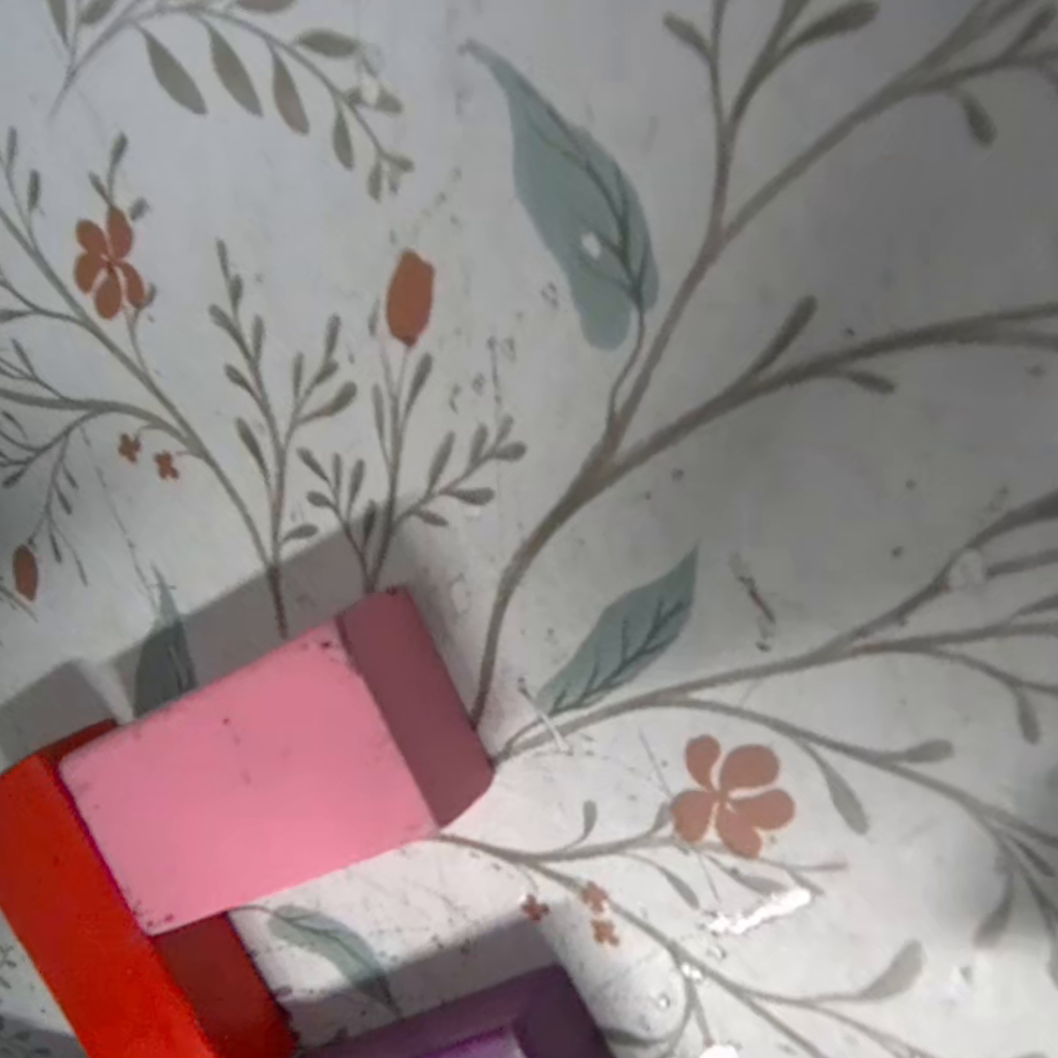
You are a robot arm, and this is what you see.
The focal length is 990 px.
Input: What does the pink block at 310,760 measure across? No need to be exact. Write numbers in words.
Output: Three centimetres.
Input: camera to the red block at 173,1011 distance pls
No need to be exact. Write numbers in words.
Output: Sixteen centimetres.
